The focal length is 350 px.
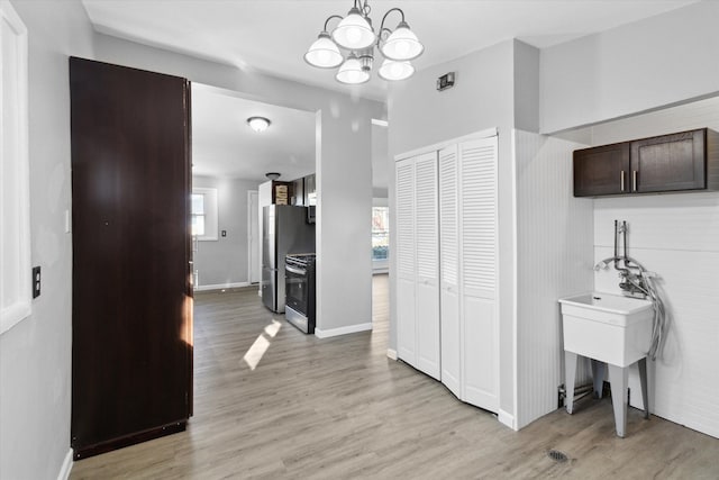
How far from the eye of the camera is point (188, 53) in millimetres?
3229

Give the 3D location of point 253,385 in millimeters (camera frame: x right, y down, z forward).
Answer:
(-930, 1269, 3082)

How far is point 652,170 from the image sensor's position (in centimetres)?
238

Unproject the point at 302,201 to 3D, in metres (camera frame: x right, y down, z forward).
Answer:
(-1.24, -0.83, 7.69)

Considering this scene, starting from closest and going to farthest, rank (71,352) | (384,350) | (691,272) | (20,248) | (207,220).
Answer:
(20,248) → (71,352) → (691,272) → (384,350) → (207,220)

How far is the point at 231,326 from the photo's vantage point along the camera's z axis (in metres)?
4.93

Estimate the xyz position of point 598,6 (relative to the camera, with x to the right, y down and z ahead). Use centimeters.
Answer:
(151, -147, 222)

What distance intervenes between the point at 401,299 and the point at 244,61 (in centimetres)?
276

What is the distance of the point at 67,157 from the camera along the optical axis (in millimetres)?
2012

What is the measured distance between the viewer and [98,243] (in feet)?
7.00

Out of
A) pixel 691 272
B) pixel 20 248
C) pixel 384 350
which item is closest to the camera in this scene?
pixel 20 248

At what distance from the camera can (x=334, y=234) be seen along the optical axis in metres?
4.32

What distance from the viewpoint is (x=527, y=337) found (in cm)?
251

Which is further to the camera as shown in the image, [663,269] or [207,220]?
[207,220]

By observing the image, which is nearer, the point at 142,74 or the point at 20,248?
the point at 20,248

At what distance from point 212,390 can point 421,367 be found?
1839 millimetres

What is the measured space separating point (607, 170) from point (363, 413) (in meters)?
2.54

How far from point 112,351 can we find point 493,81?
317 cm

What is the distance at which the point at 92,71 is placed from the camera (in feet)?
6.97

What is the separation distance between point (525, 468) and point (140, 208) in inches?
111

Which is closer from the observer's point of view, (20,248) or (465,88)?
(20,248)

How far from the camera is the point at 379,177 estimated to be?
8.56 metres

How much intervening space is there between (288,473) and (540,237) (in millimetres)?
2270
